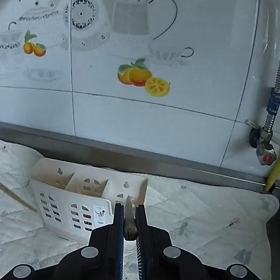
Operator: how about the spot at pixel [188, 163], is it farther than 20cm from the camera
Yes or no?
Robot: yes
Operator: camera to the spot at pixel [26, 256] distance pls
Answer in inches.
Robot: Depth: 12.7in.
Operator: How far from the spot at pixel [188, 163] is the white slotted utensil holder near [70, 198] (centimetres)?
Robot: About 24.8cm.
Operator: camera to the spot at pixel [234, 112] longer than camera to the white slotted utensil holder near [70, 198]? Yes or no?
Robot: yes
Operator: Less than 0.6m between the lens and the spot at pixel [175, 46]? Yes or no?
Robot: yes
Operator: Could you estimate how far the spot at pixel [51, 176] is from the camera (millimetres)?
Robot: 372mm or so.
